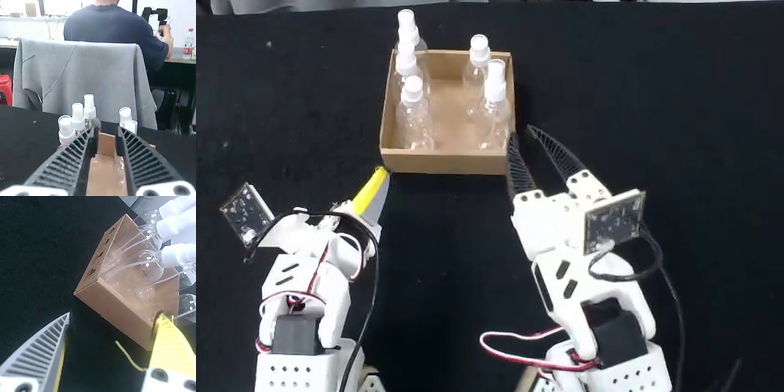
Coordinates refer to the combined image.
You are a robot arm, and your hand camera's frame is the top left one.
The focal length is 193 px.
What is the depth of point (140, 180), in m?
0.09
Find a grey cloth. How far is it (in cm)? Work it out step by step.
Location: (81, 74)
Edge pixels: (14, 65), (149, 87)
Size in pixels = √((149 − 14)² + (87 − 65)²) = 137 px
Physical size ≈ 47.1 cm
Distance = focal length × physical size ÷ size in pixels = 193 × 47.1 ÷ 137 = 66.4 cm
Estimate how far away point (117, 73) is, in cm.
64.3
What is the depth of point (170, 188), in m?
0.08
